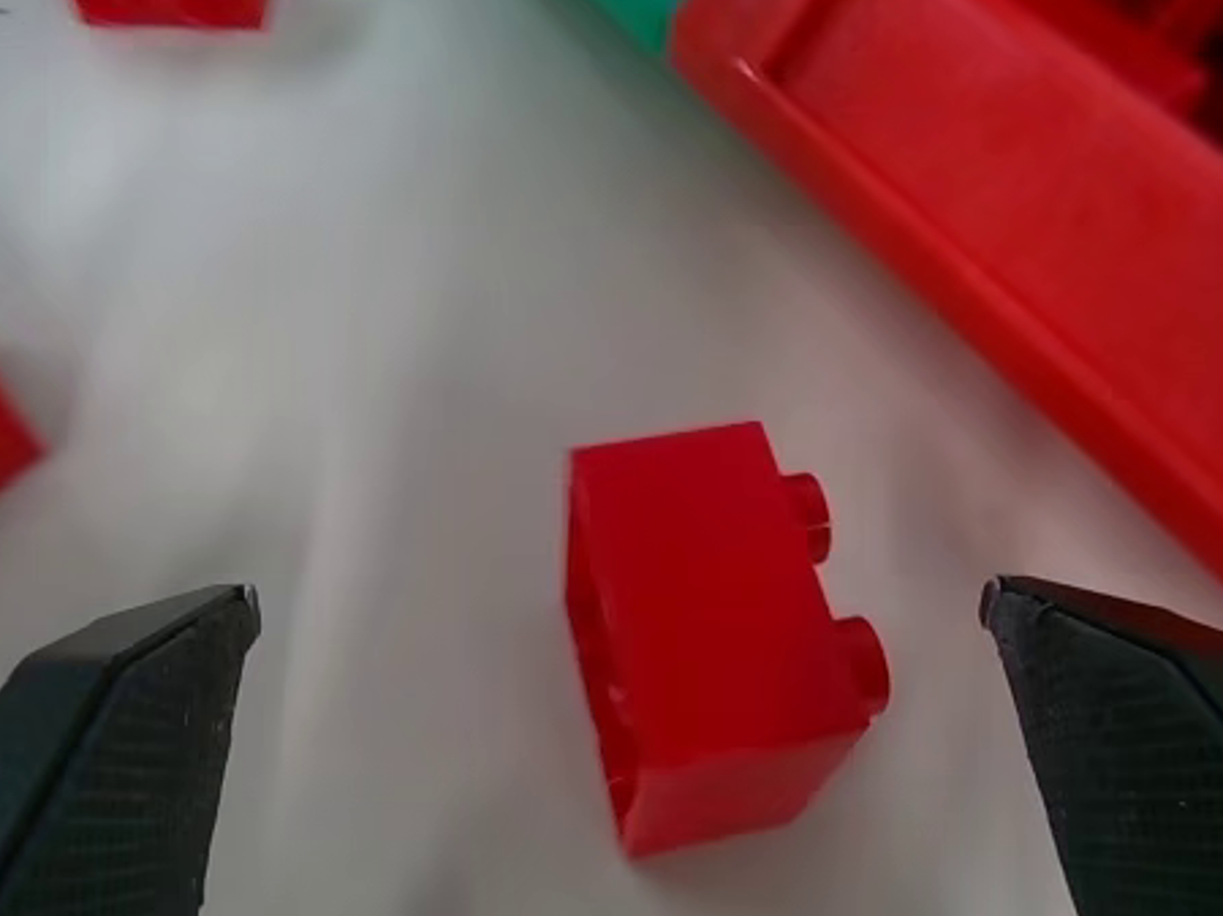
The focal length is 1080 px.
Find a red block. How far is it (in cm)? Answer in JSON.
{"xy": [727, 680], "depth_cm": 9.3}
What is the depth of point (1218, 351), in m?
0.097
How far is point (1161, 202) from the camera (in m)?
0.097
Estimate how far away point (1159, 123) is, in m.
0.097
